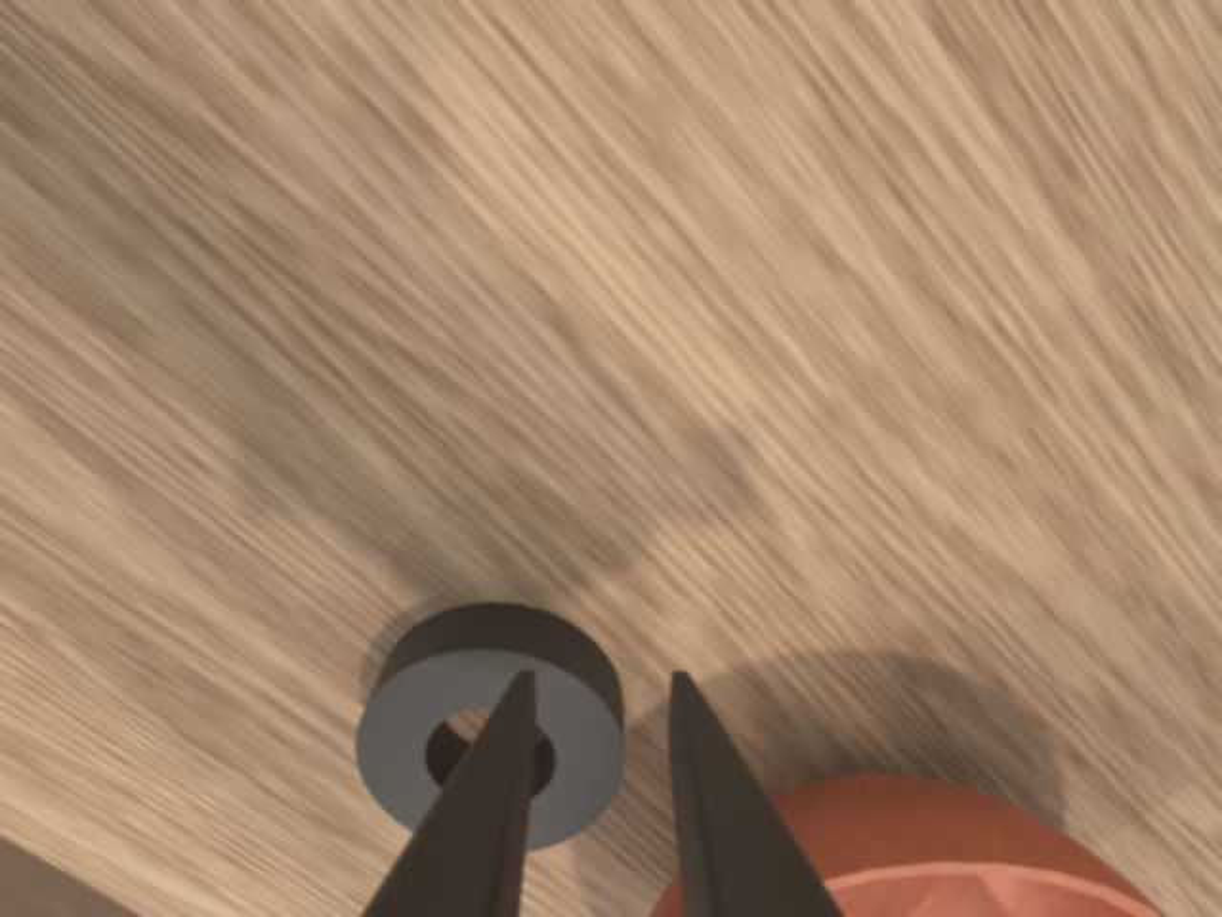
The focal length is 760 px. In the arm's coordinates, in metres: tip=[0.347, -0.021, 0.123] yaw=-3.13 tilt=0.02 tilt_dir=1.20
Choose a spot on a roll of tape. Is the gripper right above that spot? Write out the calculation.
Roll of tape: pixel (476, 675)
Spot straight below the gripper: (604, 568)
Offset right in the image: about -0.029 m
Offset up in the image: about -0.017 m
Image right, in the arm's axes = (cos(yaw), sin(yaw)) = (cos(-3.13), sin(-3.13)) = (-1.000, -0.012)
Image up, in the arm's axes = (-sin(yaw), cos(yaw)) = (0.012, -1.000)
Move = offset right * image right + offset up * image up = -0.029 * (-1.000, -0.012) + (-0.017) * (0.012, -1.000) = (0.029, 0.017) m
New position = tip + move = (0.347, -0.021) + (0.029, 0.017) = (0.376, -0.004) m
Distance to move = sqrt(0.029^2 + 0.017^2) = 0.034 m
Lined up (within 0.02 m)? 0.034 >= 0.02, so no
